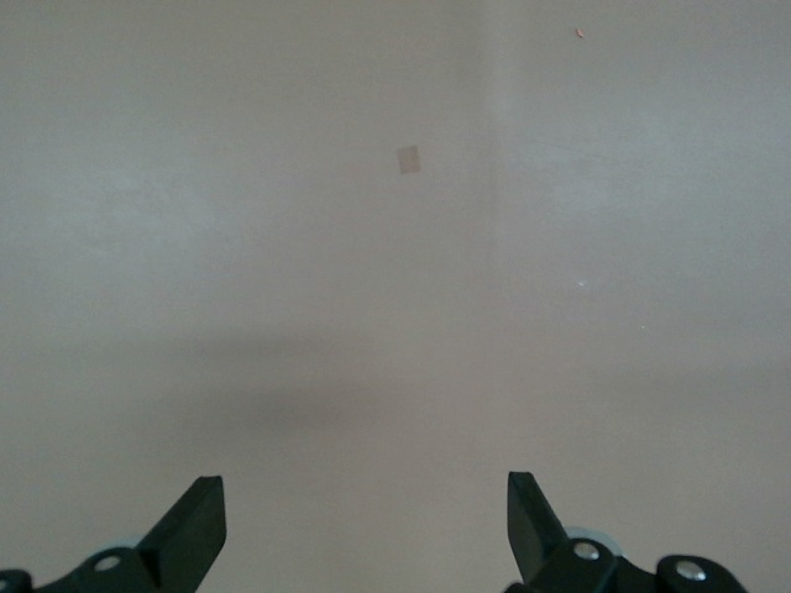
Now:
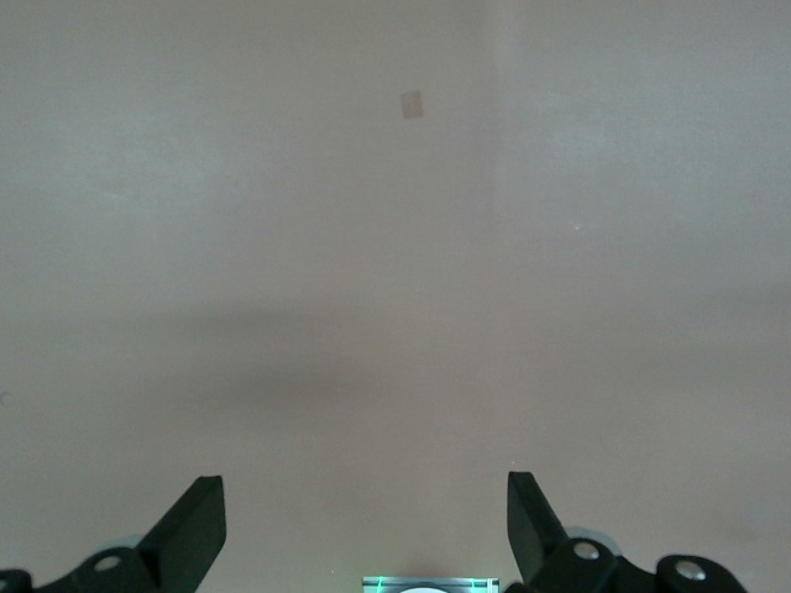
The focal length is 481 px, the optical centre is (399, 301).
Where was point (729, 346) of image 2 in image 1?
[745, 406]
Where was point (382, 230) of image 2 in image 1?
[379, 286]
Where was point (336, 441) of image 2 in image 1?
[330, 508]
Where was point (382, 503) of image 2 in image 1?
[379, 575]
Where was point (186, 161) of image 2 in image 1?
[176, 216]
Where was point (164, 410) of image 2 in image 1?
[148, 475]
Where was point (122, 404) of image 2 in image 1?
[104, 468]
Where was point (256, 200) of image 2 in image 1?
[248, 256]
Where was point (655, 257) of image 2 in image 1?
[663, 314]
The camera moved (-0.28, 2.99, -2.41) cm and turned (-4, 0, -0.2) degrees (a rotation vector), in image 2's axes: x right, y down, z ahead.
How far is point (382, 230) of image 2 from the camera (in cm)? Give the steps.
In image 1: (379, 286)
Lens distortion: small
Without the rotation = (379, 286) rotated by (4, 0, 0.2) degrees = (379, 252)
Parallax in y = 252 - 230 = 22 px
Pixels from centre = 252 - 301 = -49 px
Depth = (focal length × move down - pixels from centre × move ahead) / parallax = (481 × 2.99 - (-49) × (-2.41)) / 22 = (1438.19 - 118.09) / 22 = 1320.1 / 22 = 60.0 cm
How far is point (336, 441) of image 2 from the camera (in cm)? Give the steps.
In image 1: (330, 508)
Lens distortion: small
Without the rotation = (330, 508) rotated by (4, 0, 0.2) degrees = (331, 469)
Parallax in y = 469 - 441 = 28 px
Pixels from centre = 469 - 301 = 168 px
Depth = (focal length × move down - pixels from centre × move ahead) / parallax = (481 × 2.99 - 168 × (-2.41)) / 28 = (1438.19 - (-404.88)) / 28 = 1843.07 / 28 = 65.8 cm
